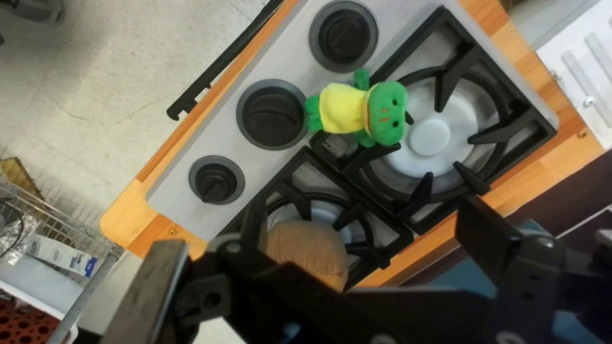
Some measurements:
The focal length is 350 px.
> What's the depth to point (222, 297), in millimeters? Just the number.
115
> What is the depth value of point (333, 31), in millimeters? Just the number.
248
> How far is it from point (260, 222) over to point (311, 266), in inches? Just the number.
5.7
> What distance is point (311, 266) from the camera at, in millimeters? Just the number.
265
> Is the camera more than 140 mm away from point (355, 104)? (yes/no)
yes
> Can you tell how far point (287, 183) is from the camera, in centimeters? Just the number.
29.3
